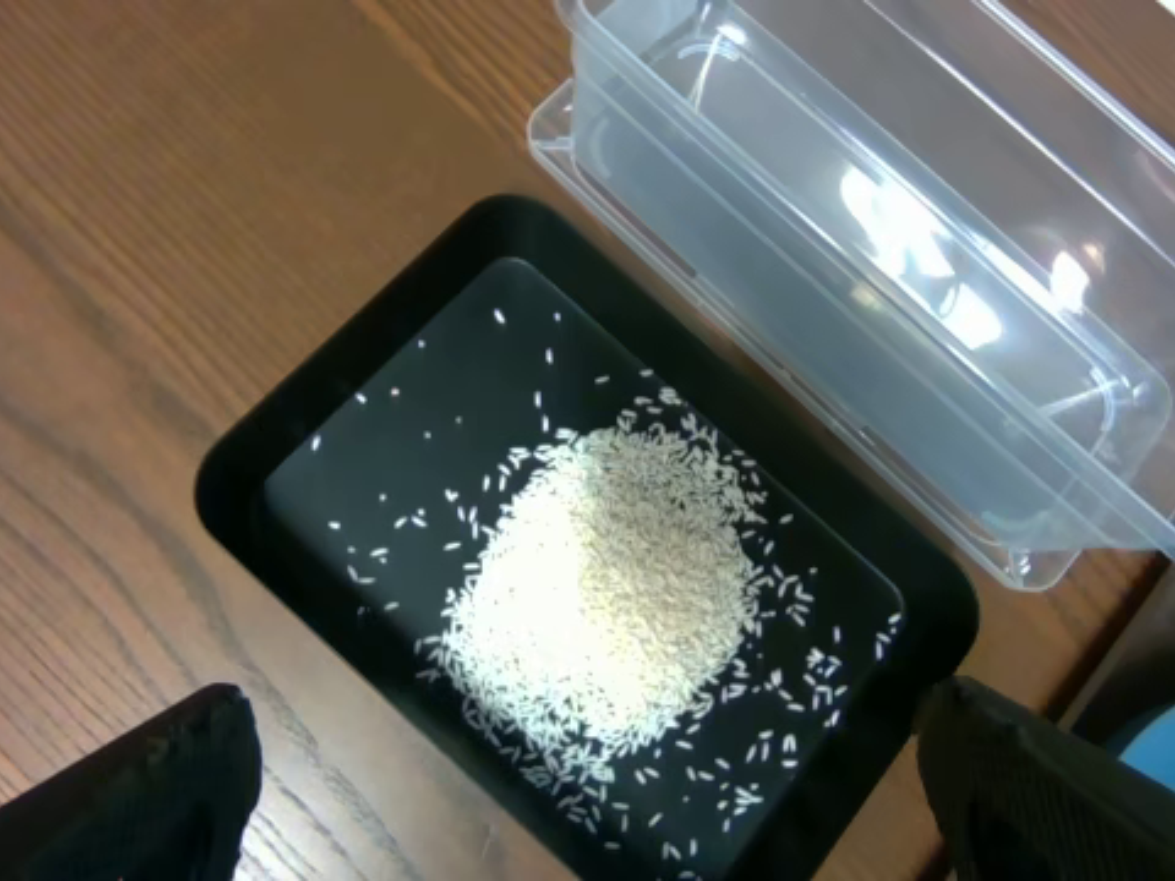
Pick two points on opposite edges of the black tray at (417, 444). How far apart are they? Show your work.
Actual span ≈ 28.4 cm
Opposite edges: (340, 329), (857, 804)
Span in pixels = sqrt((857 - 340)^2 + (804 - 329)^2) = 702 px
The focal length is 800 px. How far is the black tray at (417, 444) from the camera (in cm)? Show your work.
Depth = focal length * actual span / span in pixels = 800 * 28.4 / 702 = 32.4 cm
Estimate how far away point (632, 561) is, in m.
0.344
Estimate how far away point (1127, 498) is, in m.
0.266
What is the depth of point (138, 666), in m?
0.314
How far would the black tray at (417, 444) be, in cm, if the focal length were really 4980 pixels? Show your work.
Depth = focal length * actual span / span in pixels = 4980 * 28.4 / 702 = 201.5 cm
